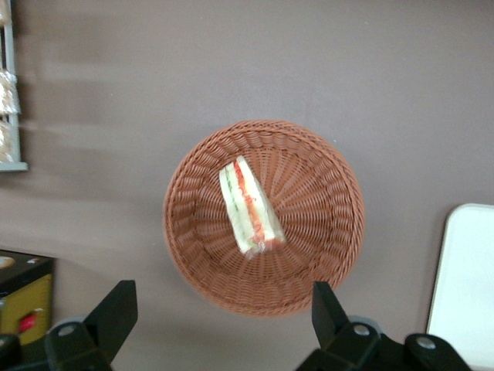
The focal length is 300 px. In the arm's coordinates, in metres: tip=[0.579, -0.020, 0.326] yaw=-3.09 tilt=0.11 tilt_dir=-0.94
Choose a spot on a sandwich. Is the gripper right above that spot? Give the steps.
Sandwich: at (248, 207)
Spot straight below the gripper: (249, 219)
Offset right in the image ≈ 0.000 m
Offset up in the image ≈ 0.013 m
Image right, in the arm's axes = (cos(yaw), sin(yaw)) = (cos(-3.09), sin(-3.09)) = (-0.999, -0.052)
Image up, in the arm's axes = (-sin(yaw), cos(yaw)) = (0.052, -0.999)
Move = offset right × image right + offset up × image up = 0.000 × (-0.999, -0.052) + 0.013 × (0.052, -0.999) = (0.001, -0.013) m
Target = tip + move = (0.579, -0.020) + (0.001, -0.013) = (0.580, -0.033) m
Length of the move = √(0.001² + (-0.013)²) = 0.013 m
Lined up (within 0.02 m)? 0.013 < 0.02, so yes
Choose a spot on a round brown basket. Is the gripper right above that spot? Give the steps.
Round brown basket: at (320, 220)
Spot straight below the gripper: (249, 219)
Offset right in the image ≈ 0.107 m
Offset up in the image ≈ -0.021 m
Image right, in the arm's axes = (cos(yaw), sin(yaw)) = (cos(-3.09), sin(-3.09)) = (-0.999, -0.052)
Image up, in the arm's axes = (-sin(yaw), cos(yaw)) = (0.052, -0.999)
Move = offset right × image right + offset up × image up = 0.107 × (-0.999, -0.052) + (-0.021) × (0.052, -0.999) = (-0.108, 0.015) m
Target = tip + move = (0.579, -0.020) + (-0.108, 0.015) = (0.471, -0.005) m
Length of the move = √((-0.108)² + 0.015²) = 0.109 m
Lined up (within 0.02 m)? 0.109 ≥ 0.02, so no
